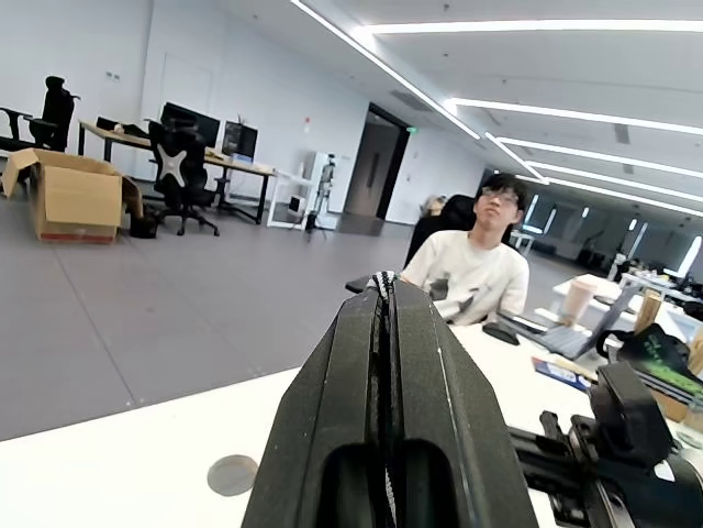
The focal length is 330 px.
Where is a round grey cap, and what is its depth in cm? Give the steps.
Pixel: (233, 475)
Opposite edges: (232, 454), (232, 495)
Span in the image = 495 − 454 = 41 px
Actual span ≈ 4.2 cm
Distance = focal length × actual span ÷ span in the image = 330 × 4.2 ÷ 41 = 33.8 cm
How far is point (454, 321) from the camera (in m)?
1.158
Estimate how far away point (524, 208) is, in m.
1.064
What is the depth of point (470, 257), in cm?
113.5
